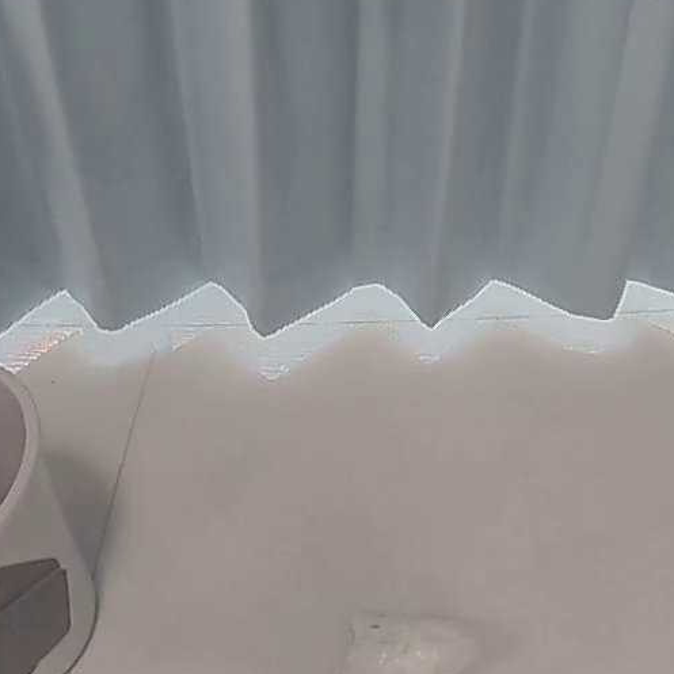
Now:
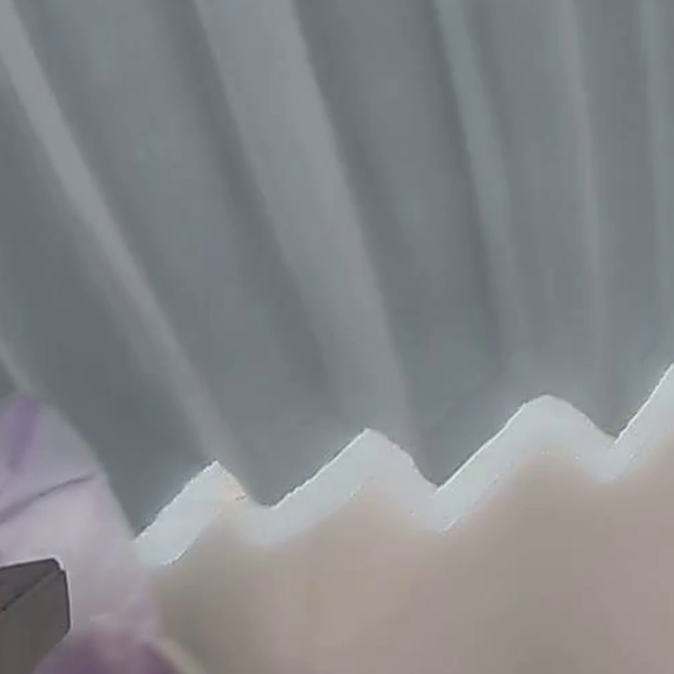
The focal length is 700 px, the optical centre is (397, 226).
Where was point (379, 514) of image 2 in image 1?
[210, 354]
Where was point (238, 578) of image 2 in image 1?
[69, 389]
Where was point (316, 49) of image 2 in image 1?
out of view
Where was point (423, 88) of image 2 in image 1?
out of view
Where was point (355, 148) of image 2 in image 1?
out of view
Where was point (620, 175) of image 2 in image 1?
[480, 81]
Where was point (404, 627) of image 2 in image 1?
[215, 448]
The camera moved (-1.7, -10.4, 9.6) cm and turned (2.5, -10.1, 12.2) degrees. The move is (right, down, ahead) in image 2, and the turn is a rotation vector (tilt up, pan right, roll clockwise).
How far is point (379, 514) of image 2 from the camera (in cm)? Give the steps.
In image 1: (210, 354)
Lens distortion: too large to triangulate
Depth ≈ 78.3 cm
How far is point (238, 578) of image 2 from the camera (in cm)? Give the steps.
In image 1: (69, 389)
Lens distortion: too large to triangulate
Depth ≈ 75.0 cm
